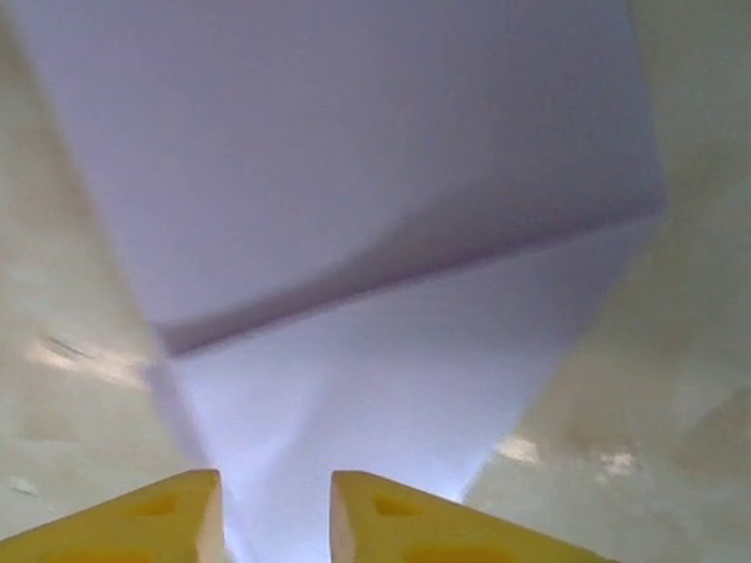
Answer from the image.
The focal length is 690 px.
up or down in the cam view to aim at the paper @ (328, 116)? up
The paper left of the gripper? no
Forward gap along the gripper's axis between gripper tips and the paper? ~0.061 m
